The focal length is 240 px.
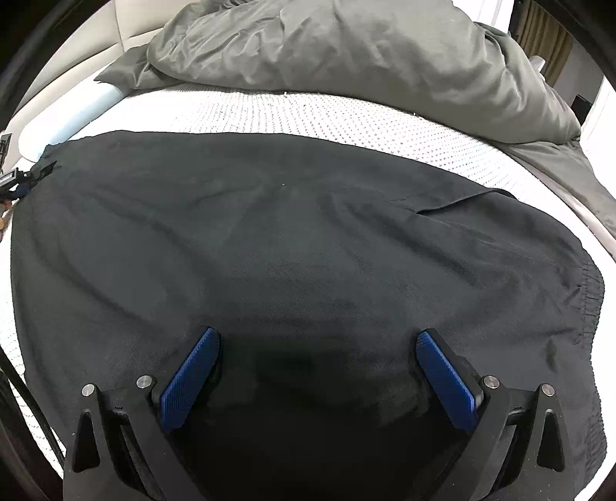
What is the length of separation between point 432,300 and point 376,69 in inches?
12.85

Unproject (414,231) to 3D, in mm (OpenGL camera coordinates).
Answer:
(62, 20, -141)

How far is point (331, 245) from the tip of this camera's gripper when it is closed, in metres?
0.047

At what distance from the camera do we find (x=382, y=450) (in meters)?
0.080

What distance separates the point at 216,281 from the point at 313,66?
0.343 meters

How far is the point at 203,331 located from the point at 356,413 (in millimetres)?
80

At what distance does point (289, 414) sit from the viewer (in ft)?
0.299

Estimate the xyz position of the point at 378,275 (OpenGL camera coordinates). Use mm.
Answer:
(34, -7, -129)

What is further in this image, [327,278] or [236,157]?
[236,157]

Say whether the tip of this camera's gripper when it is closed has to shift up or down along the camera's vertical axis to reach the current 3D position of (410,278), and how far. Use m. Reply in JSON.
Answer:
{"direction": "up", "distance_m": 0.027}

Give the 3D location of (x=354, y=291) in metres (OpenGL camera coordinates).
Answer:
(0.020, -0.015, -0.123)

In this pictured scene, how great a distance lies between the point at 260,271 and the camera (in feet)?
0.416

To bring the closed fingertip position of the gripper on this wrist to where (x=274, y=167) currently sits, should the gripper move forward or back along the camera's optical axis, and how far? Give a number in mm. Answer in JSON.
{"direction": "forward", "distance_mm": 42}

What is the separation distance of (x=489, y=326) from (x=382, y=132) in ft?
0.787

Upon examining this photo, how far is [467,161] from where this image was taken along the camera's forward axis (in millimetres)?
244

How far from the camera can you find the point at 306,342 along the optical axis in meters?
0.110

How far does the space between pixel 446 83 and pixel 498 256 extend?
274mm

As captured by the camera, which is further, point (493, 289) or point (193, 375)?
point (493, 289)

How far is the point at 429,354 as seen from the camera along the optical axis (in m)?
0.094

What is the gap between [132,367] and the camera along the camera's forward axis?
9.3 centimetres

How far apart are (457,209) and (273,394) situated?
0.579ft

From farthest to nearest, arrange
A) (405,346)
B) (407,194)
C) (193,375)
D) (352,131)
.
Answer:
1. (352,131)
2. (407,194)
3. (405,346)
4. (193,375)

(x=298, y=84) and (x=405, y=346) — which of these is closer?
(x=405, y=346)

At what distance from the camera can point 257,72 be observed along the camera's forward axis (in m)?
0.285

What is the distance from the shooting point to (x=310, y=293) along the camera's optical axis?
0.122 meters

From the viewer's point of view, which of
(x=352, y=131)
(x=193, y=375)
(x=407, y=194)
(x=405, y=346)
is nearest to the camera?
(x=193, y=375)

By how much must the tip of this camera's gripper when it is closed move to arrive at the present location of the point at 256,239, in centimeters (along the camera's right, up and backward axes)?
(-3.7, 5.0, -0.7)
